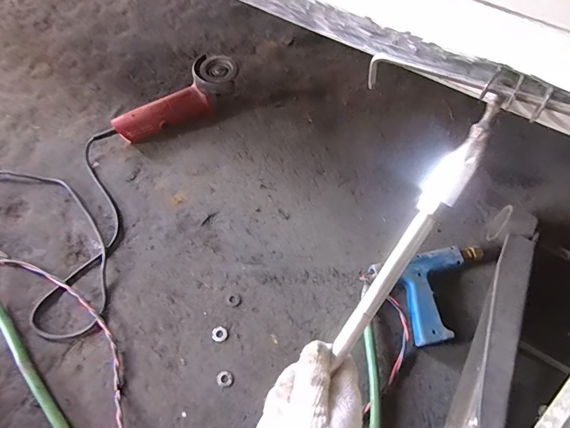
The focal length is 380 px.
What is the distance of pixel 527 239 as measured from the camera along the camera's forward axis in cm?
65.1

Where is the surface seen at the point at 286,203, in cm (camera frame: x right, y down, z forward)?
(0.4, -2.2, 75.8)

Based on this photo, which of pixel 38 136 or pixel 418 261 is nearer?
pixel 418 261

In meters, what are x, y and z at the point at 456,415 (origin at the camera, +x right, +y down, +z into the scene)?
(0.258, 0.303, 0.569)

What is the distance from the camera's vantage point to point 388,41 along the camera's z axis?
0.307 m

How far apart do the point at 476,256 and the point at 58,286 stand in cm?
74.5

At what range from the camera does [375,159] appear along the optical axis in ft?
2.711

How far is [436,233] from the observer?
0.730 metres

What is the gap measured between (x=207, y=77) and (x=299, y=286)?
17.93 inches

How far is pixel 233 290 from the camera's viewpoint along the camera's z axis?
2.185 ft

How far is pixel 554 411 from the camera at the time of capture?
0.425 metres

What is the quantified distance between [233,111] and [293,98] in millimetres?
147

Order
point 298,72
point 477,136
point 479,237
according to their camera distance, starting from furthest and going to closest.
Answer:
point 298,72 > point 479,237 > point 477,136

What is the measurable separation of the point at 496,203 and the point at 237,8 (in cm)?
81.6

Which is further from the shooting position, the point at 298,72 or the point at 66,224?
the point at 298,72

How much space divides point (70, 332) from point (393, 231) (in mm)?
597

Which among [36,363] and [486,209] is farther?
[486,209]

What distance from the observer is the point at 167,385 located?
592mm

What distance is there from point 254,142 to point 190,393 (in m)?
0.495

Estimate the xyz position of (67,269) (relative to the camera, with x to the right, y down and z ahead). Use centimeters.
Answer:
(-38.5, 9.8, 67.0)

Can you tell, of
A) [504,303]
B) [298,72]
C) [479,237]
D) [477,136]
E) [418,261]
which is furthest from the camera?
[298,72]

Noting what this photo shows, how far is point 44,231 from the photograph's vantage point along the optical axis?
2.321 ft

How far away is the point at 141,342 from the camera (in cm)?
61.9
